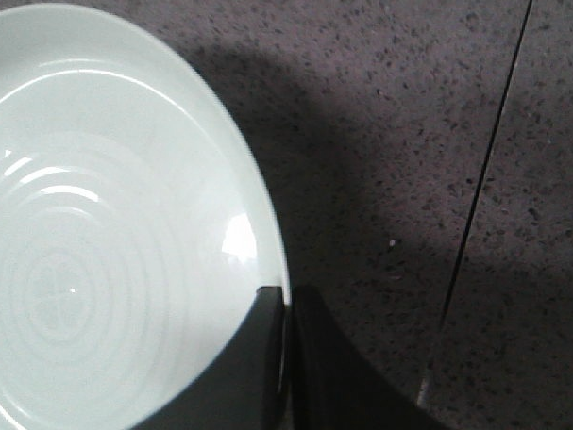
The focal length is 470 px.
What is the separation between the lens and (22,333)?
0.16 metres

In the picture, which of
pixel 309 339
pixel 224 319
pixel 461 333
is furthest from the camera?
pixel 461 333

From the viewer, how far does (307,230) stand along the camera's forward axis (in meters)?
0.19

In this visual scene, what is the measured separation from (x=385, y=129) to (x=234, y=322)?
0.10 metres

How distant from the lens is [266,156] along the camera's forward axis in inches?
7.77

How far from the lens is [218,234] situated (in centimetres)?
13.7

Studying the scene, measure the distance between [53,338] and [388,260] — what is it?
118 millimetres

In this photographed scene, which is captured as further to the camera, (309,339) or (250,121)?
(250,121)

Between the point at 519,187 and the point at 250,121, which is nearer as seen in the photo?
the point at 519,187

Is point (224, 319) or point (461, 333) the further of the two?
point (461, 333)

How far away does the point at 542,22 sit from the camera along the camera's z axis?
0.17 metres

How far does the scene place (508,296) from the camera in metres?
0.16

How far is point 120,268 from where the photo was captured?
0.15 m

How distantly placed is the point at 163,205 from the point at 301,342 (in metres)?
0.07

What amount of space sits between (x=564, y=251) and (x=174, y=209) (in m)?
0.13

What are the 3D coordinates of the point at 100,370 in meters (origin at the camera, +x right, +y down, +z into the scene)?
(-0.058, 0.048, 0.147)

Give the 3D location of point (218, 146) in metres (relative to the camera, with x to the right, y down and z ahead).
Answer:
(-0.020, -0.020, 0.138)

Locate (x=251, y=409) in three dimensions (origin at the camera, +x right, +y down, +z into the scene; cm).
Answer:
(-0.5, 2.7, 6.7)

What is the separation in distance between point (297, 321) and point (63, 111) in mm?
108

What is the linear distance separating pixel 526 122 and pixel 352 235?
0.07 meters

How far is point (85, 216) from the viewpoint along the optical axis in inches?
5.89

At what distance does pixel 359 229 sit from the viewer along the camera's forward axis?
0.18 meters

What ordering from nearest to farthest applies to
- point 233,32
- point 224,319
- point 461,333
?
1. point 224,319
2. point 461,333
3. point 233,32
